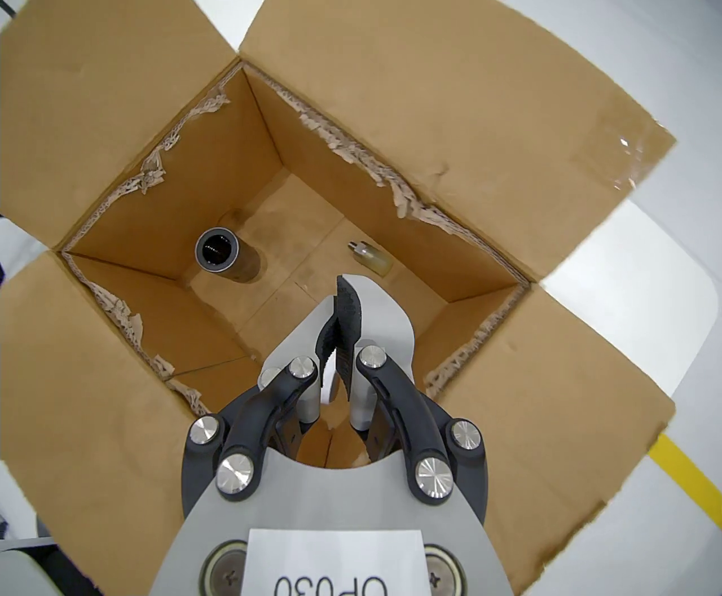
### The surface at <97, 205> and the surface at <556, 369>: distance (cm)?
around 37.4 cm

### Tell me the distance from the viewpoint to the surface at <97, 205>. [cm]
around 22.5 cm

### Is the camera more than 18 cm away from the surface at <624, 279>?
yes

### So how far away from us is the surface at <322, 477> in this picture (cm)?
around 6.1 cm

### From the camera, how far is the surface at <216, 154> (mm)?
around 277 mm

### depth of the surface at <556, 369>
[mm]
around 170 mm

